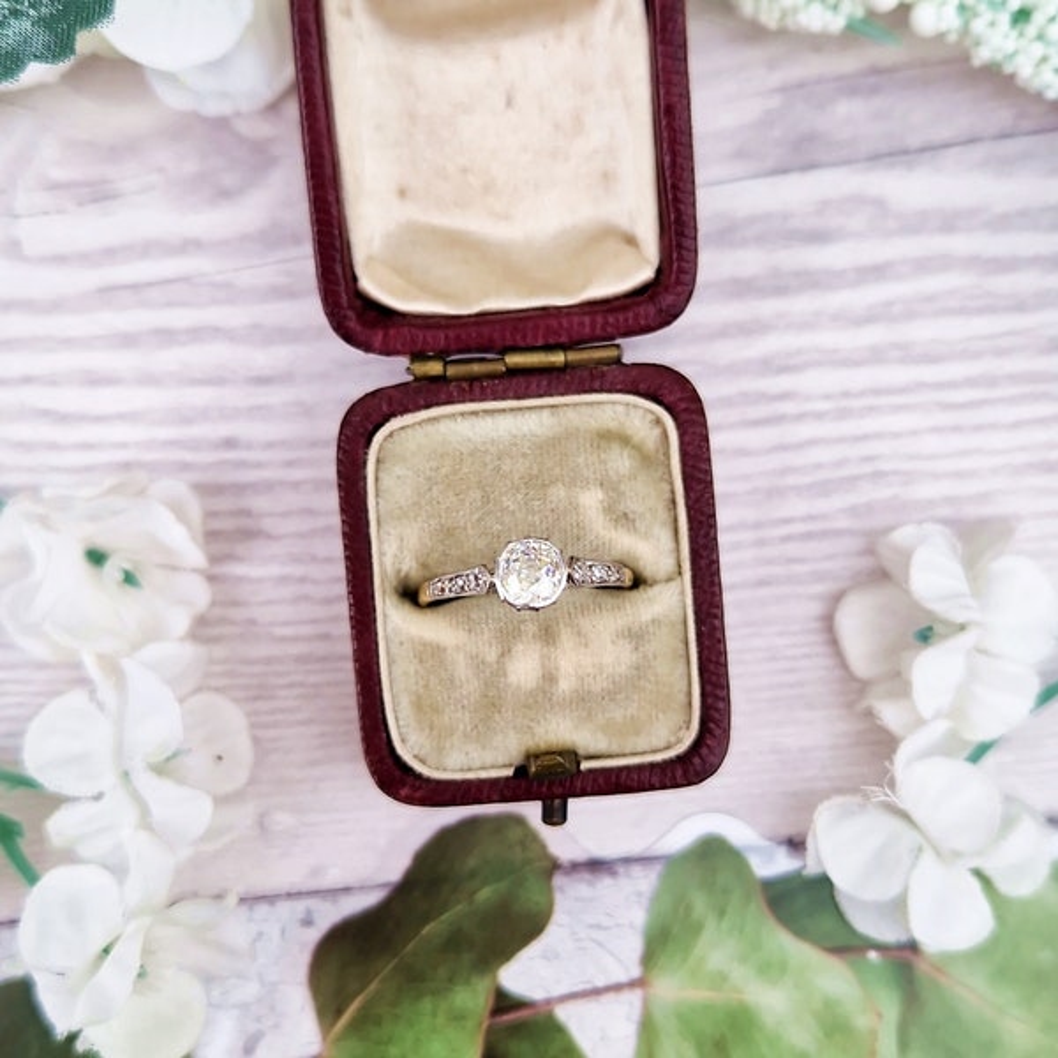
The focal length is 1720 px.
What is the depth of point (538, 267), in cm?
16.5
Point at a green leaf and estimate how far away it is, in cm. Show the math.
Location: (739, 972)
Endpoints: (651, 903), (871, 1057)
Size in the image = √((871 − 651)² + (1057 − 903)²) = 269 px
Real size ≈ 2.8 cm
Distance from the camera = focal length × real size ÷ size in the image = 1720 × 2.8 ÷ 269 = 17.9 cm
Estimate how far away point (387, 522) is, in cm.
16.7
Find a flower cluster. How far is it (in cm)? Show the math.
Location: (946, 725)
Endpoints: (921, 944), (970, 531)
Size in the image = √((970 − 921)² + (944 − 531)²) = 416 px
Real size ≈ 4.1 cm
Distance from the camera = focal length × real size ÷ size in the image = 1720 × 4.1 ÷ 416 = 17.0 cm
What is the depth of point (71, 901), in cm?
16.2
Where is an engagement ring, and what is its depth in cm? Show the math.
Location: (526, 577)
Endpoints: (418, 589), (628, 568)
Size in the image = √((628 − 418)² + (589 − 568)²) = 211 px
Real size ≈ 2.0 cm
Distance from the camera = focal length × real size ÷ size in the image = 1720 × 2.0 ÷ 211 = 16.3 cm
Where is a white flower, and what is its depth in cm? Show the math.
Location: (928, 849)
Endpoints: (808, 870), (1044, 827)
Size in the image = √((1044 − 808)² + (870 − 827)²) = 240 px
Real size ≈ 2.4 cm
Distance from the camera = focal length × real size ÷ size in the image = 1720 × 2.4 ÷ 240 = 17.2 cm
